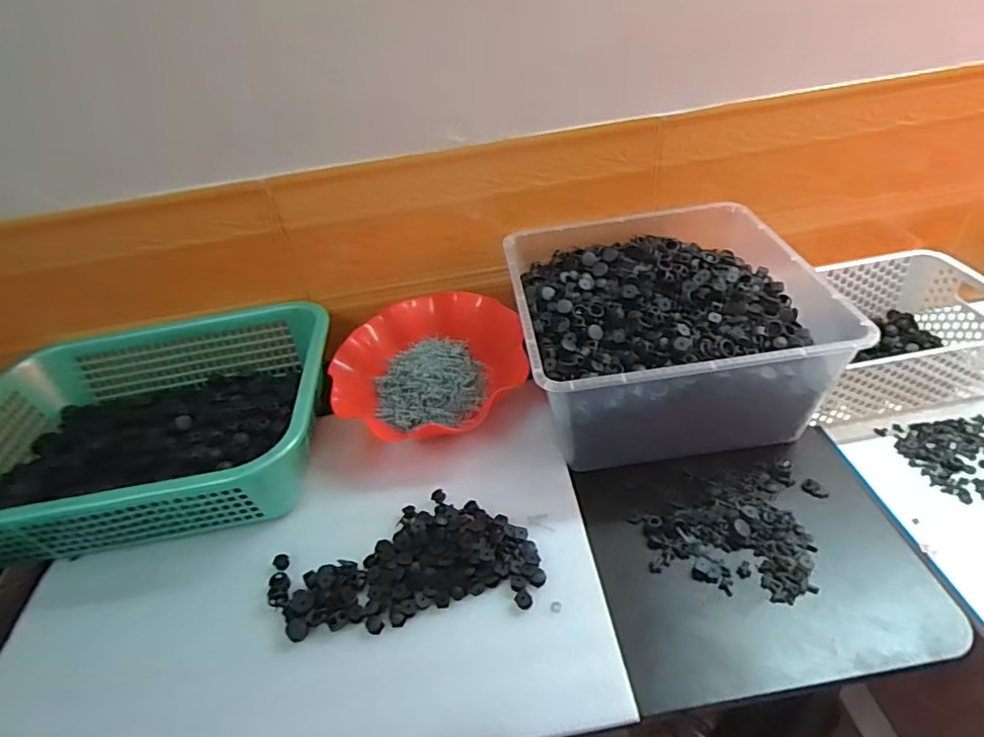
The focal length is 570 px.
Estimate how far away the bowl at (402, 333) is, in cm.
67.4
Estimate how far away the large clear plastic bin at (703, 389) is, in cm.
63.8
